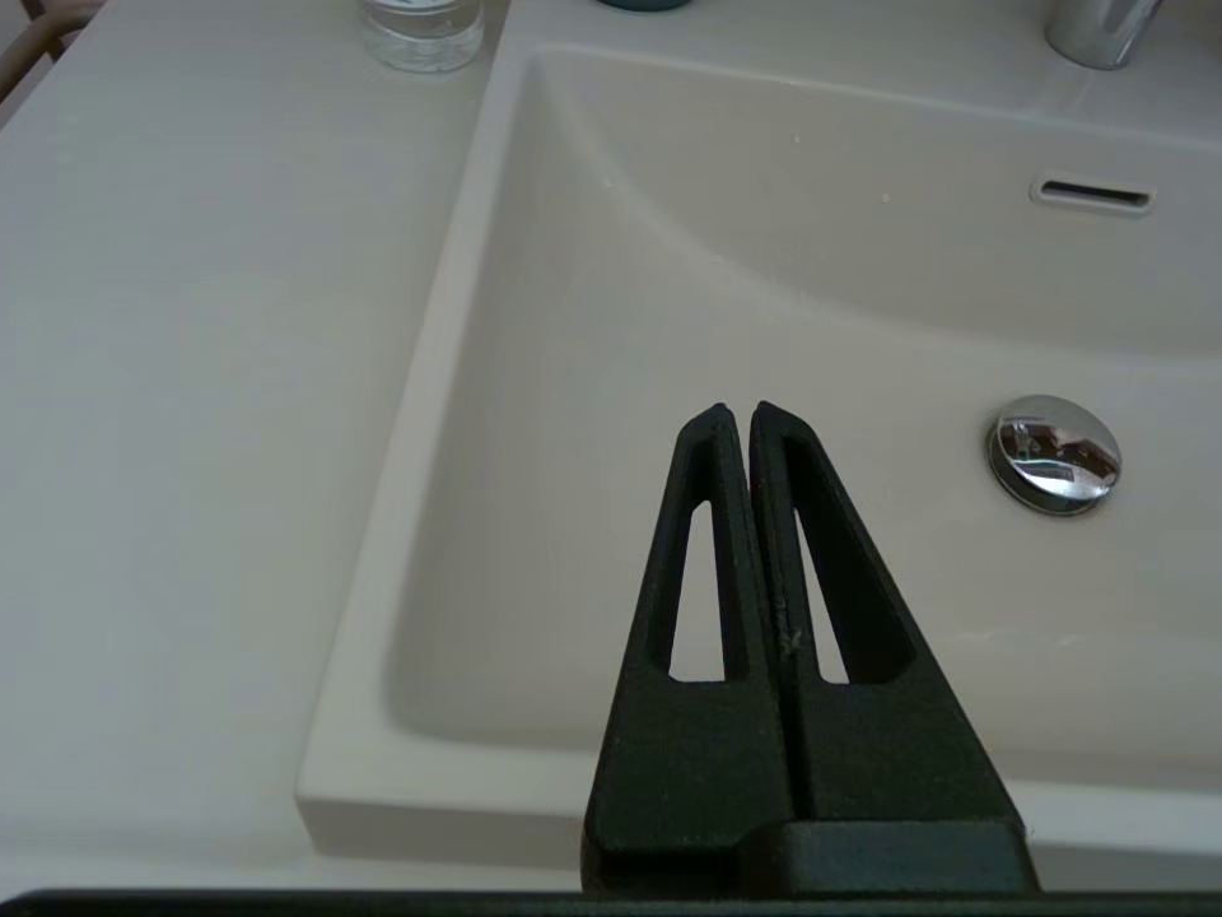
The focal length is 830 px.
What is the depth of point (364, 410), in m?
0.35
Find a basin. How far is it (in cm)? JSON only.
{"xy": [761, 224], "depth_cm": 44.8}
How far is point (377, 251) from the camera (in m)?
0.39
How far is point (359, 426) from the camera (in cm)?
34.5
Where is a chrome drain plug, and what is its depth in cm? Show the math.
Pixel: (1050, 443)
Opposite edges: (995, 421), (1110, 490)
Size in the image = √((1110 − 995)² + (490 − 421)²) = 134 px
Real size ≈ 6.8 cm
Depth = focal length × real size ÷ size in the image = 830 × 6.8 ÷ 134 = 42.1 cm
